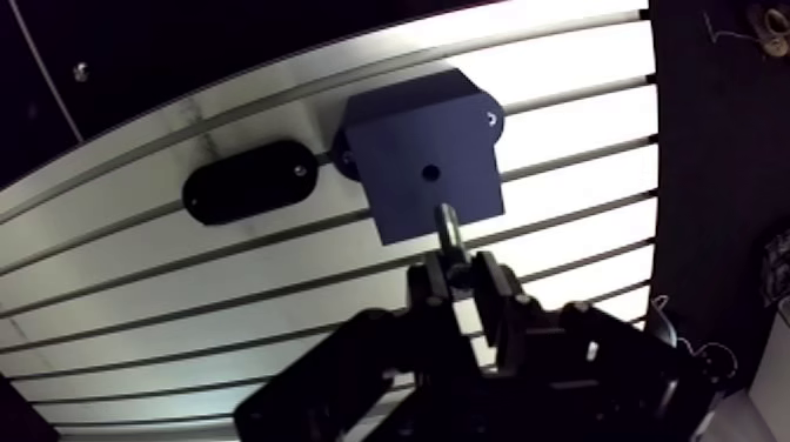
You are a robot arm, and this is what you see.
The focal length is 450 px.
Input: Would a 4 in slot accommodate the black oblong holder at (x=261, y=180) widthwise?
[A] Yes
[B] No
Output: A
